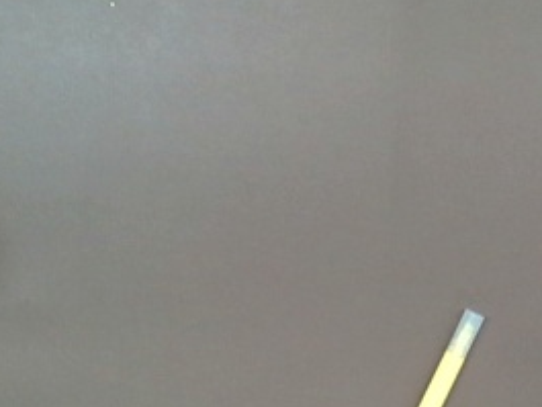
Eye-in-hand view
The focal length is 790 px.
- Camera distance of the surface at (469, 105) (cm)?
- Depth: 56.9 cm.
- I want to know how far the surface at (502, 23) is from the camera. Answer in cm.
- The camera is 56.1 cm from the surface at (502, 23).
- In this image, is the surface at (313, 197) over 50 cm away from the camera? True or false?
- True
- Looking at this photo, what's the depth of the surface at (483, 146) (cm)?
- The surface at (483, 146) sits about 57.0 cm away.
